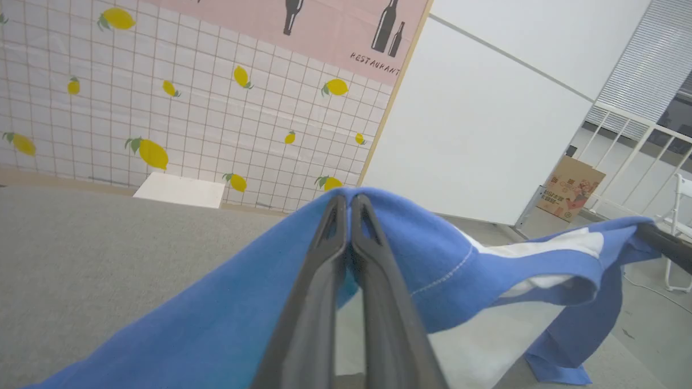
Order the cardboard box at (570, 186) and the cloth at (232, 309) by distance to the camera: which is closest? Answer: The cloth.
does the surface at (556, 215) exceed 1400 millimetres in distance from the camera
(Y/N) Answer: Y.
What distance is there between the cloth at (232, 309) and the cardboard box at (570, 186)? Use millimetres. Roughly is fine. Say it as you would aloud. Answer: Three thousand three hundred seven millimetres.
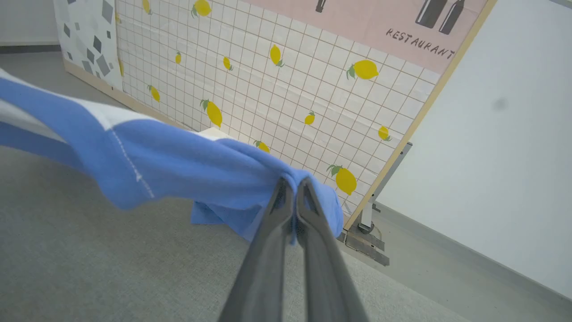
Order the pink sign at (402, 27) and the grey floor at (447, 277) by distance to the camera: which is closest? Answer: The pink sign.
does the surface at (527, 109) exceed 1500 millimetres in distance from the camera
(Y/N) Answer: N.
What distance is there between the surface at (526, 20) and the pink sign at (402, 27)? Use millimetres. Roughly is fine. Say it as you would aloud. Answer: Three hundred fifty-eight millimetres.
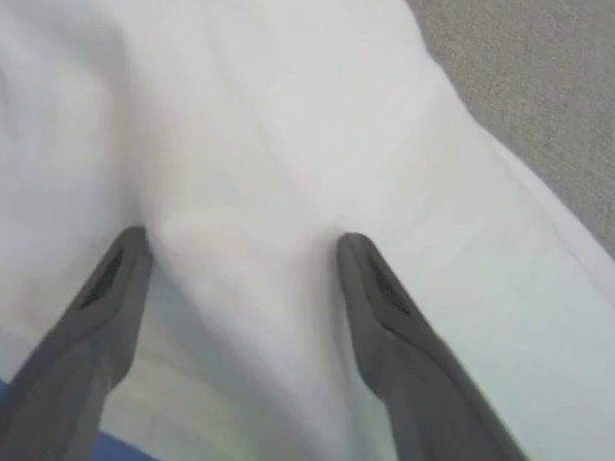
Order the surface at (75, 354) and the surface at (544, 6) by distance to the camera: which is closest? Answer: The surface at (75, 354).
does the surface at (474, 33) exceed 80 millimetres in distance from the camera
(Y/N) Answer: Y.
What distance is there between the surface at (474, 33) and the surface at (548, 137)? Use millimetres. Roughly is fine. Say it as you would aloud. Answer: Forty-nine millimetres.
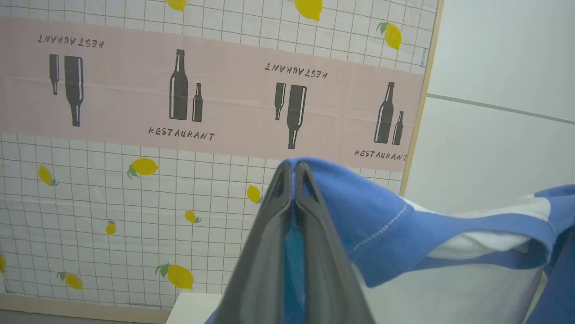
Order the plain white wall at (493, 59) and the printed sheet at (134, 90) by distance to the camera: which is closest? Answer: The printed sheet.
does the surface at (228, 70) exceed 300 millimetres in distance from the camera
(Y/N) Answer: Y.
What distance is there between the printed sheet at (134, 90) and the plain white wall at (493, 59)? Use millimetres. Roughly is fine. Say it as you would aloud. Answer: One thousand two hundred sixty-six millimetres.
